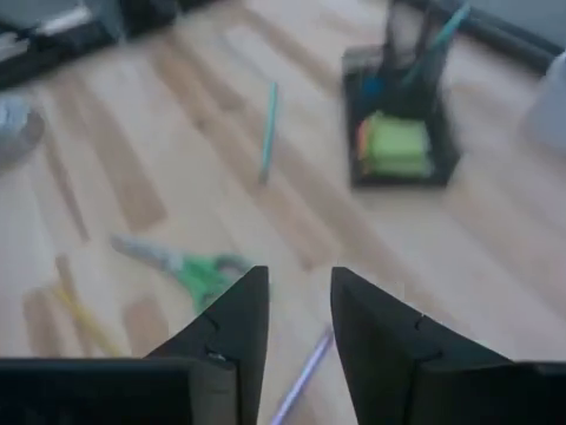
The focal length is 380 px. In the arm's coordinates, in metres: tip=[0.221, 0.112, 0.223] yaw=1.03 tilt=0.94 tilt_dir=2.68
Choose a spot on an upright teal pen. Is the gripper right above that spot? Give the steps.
Upright teal pen: at (447, 34)
Where the gripper would land: (311, 397)
Error right in the picture: about 0.163 m
Error up in the picture: about 0.322 m
Picture right, in the arm's axes = (cos(yaw), sin(yaw)) = (cos(1.03), sin(1.03)) = (0.515, 0.857)
Picture up, in the arm's axes = (-sin(yaw), cos(yaw)) = (-0.857, 0.515)
Move = error right * picture right + error up * picture up = 0.163 * (0.515, 0.857) + 0.322 * (-0.857, 0.515) = (-0.192, 0.306) m
Target = tip + move = (0.221, 0.112) + (-0.192, 0.306) = (0.029, 0.418) m
Distance to move = sqrt((-0.192)^2 + 0.306^2) = 0.361 m
Lined up (within 0.02 m)? 0.361 >= 0.02, so no
